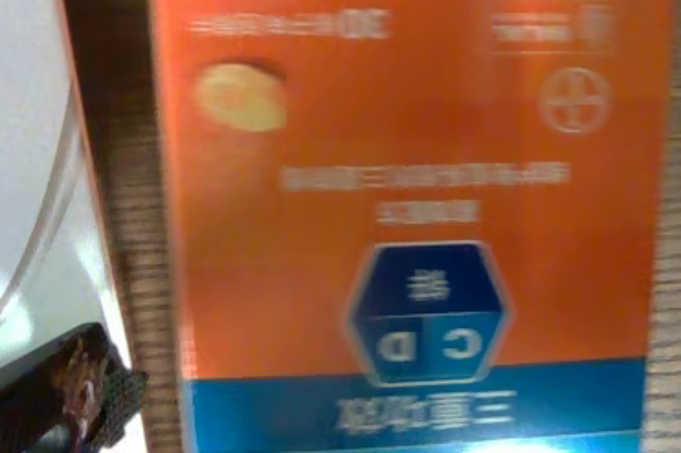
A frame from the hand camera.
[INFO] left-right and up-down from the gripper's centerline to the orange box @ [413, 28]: Right 0 cm and up 5 cm
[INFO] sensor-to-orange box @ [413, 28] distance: 8 cm
